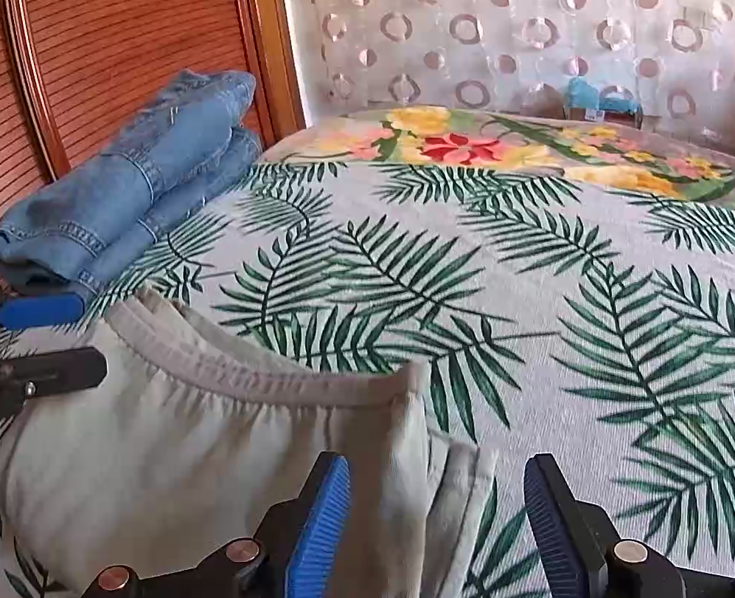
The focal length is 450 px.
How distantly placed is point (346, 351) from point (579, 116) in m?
1.817

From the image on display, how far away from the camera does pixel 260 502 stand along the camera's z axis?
157 mm

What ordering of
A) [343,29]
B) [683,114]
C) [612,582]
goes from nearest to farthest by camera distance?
1. [612,582]
2. [683,114]
3. [343,29]

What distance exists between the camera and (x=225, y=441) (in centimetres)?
17.9

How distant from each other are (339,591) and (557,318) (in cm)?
16.2

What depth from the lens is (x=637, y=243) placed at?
0.264m

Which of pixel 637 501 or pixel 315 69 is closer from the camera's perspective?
pixel 637 501

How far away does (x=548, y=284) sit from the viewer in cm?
24.3

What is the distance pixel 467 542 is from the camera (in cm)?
14.1

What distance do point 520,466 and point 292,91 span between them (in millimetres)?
2417

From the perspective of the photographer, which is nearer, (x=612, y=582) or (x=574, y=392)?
(x=612, y=582)

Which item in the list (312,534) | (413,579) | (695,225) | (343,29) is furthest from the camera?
(343,29)

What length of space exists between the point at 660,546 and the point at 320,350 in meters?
0.175

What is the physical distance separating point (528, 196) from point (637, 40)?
1766 millimetres

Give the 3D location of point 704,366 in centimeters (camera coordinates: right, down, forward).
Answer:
(15.7, 2.8, 17.9)

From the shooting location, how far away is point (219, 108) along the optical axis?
1.303ft

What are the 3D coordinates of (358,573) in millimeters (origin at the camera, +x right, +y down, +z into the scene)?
(-5, 89, 137)

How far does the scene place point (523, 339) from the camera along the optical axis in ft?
0.701

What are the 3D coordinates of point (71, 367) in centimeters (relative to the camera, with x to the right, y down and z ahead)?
(-14.5, 2.7, 19.6)

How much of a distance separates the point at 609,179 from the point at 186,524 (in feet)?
3.502

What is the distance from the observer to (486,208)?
32.1 cm

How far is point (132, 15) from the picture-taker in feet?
2.644

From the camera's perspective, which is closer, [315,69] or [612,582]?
[612,582]
